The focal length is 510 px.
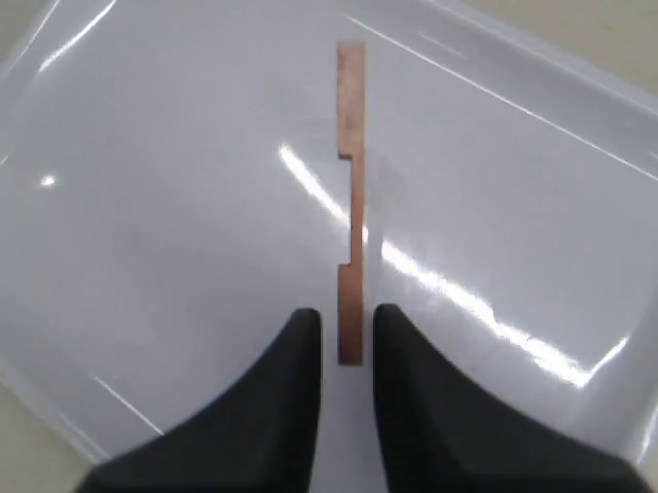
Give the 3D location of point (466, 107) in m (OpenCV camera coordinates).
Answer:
(0.050, -0.043, 0.183)

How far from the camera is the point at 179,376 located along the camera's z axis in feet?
0.576

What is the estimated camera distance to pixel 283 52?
0.649ft

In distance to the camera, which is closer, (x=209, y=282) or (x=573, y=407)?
(x=573, y=407)

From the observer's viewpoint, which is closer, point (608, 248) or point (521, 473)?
point (521, 473)

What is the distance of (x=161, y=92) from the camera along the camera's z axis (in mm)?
201

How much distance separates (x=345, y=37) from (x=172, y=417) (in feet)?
0.496

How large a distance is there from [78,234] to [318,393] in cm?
12.9

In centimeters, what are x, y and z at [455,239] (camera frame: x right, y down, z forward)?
(4.4, 0.5, 17.3)

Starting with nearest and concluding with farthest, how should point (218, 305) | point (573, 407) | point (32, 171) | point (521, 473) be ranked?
point (521, 473) < point (573, 407) < point (218, 305) < point (32, 171)

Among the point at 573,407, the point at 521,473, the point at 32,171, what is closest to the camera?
the point at 521,473

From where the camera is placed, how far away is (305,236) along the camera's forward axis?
0.592 ft

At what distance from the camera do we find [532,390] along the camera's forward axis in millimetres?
158

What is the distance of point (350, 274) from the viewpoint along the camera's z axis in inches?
4.84

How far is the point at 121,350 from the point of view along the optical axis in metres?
0.181

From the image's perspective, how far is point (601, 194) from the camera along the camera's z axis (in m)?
0.170

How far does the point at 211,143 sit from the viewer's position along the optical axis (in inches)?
7.58

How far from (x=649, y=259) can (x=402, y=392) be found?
123mm

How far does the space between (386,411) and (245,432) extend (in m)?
0.042

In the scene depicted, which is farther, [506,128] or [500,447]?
[506,128]

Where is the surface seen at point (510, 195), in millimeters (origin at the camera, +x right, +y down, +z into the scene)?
(62, -10, 174)

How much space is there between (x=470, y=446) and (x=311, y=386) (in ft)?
0.131

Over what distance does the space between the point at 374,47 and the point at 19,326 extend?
0.167m
